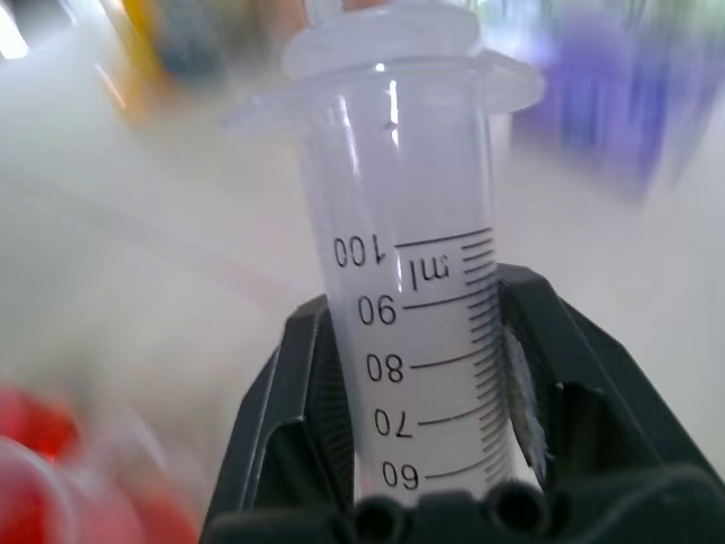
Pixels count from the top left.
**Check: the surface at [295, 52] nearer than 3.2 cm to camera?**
No

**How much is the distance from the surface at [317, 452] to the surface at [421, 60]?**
About 6.2 cm

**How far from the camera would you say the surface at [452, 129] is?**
About 7.3 cm

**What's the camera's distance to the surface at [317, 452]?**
About 6.3 cm

